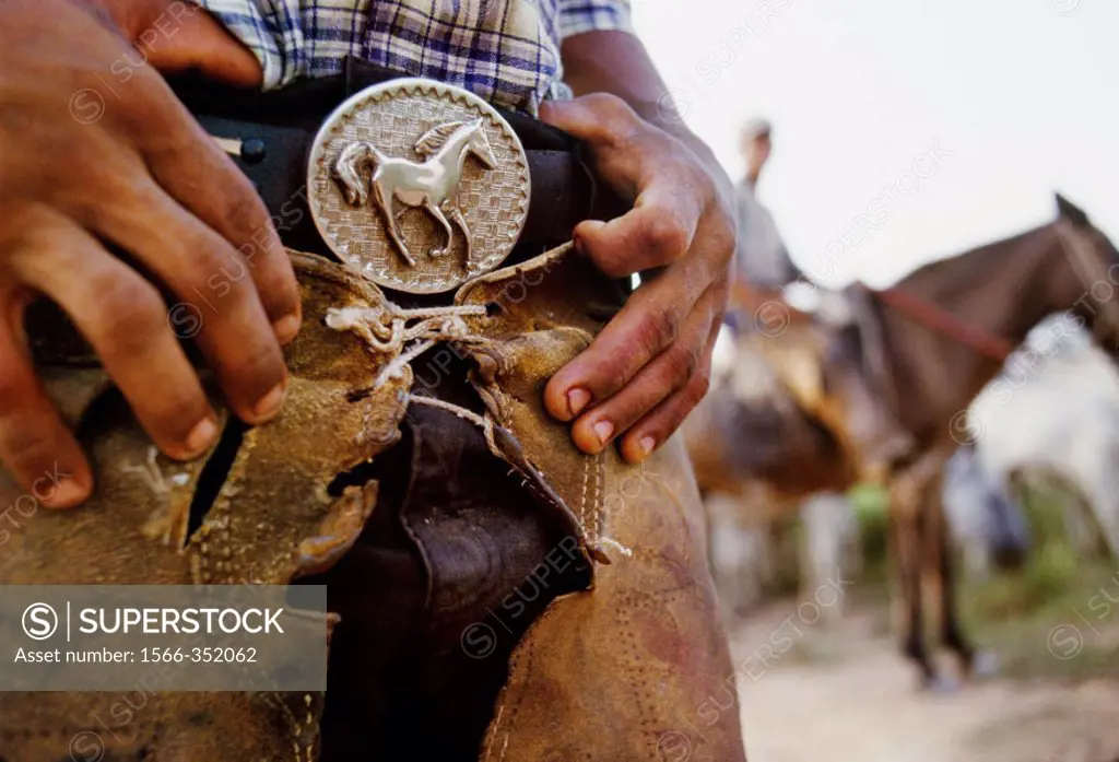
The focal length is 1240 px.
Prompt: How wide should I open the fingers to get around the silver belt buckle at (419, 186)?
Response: 3.7 inches wide.

